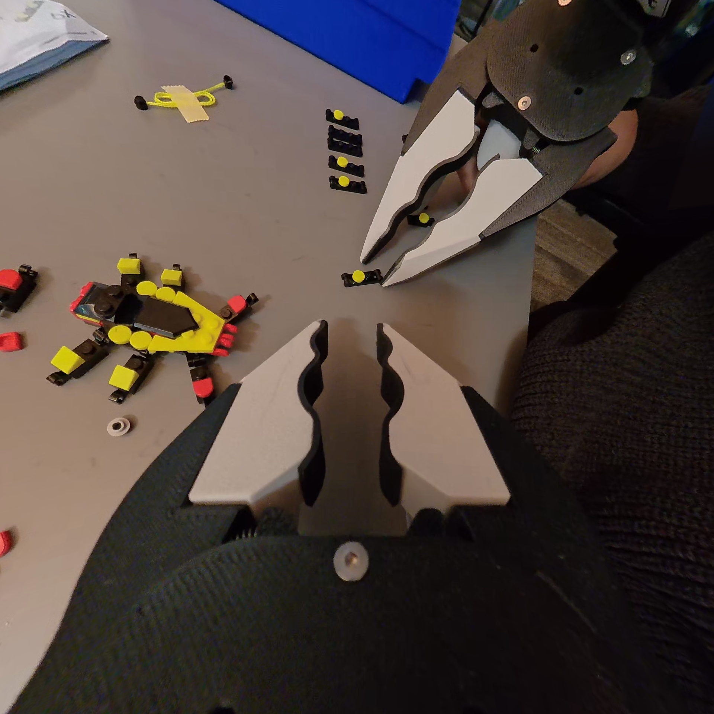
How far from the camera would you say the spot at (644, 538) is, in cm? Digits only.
12.2

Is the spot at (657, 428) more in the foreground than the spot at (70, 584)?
no

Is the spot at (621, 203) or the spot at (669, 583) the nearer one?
spot at (669, 583)

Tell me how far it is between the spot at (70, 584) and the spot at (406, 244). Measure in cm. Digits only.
25.0

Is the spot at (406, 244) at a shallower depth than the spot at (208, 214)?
no

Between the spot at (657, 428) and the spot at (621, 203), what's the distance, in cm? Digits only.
22.9

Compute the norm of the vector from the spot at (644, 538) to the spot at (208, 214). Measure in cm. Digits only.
27.0

